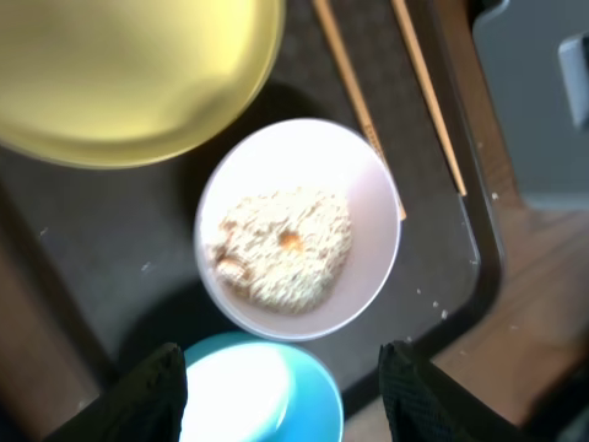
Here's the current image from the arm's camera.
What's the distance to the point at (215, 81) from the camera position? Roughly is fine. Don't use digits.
two hundred thirty millimetres

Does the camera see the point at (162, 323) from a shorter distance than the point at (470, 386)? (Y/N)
Y

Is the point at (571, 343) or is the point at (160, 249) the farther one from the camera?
the point at (571, 343)

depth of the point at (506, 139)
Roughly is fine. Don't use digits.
three hundred thirty-two millimetres

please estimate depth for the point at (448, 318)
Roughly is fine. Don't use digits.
three hundred twenty-six millimetres

